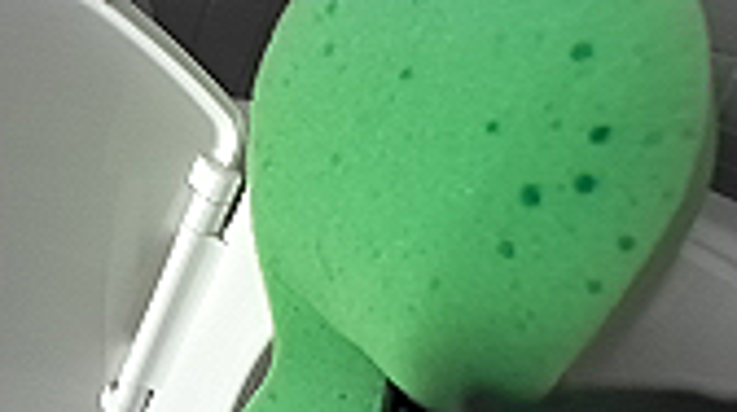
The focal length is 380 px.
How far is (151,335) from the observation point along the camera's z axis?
10.12 inches
